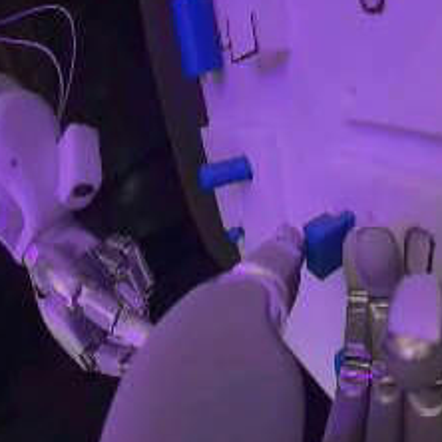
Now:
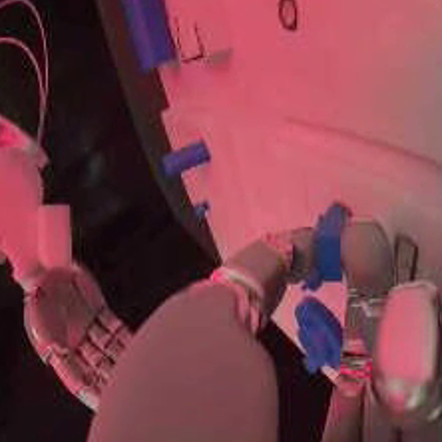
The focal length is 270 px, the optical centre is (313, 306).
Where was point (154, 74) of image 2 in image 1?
[196, 84]
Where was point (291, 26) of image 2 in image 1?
[375, 9]
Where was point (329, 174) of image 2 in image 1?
[408, 192]
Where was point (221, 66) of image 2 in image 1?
[276, 70]
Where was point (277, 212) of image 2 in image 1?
hidden
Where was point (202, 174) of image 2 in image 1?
[239, 193]
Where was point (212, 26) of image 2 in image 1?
[269, 19]
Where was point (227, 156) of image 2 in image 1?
[273, 175]
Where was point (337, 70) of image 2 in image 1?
[432, 60]
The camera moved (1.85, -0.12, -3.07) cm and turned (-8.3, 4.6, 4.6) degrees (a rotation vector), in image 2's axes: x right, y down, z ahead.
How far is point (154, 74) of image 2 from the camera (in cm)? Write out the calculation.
In image 1: (196, 84)
Lens distortion: too large to triangulate
Depth ~ 25.4 cm
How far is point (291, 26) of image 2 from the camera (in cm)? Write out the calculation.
In image 1: (375, 9)
Lens distortion: too large to triangulate
Depth ~ 9.6 cm
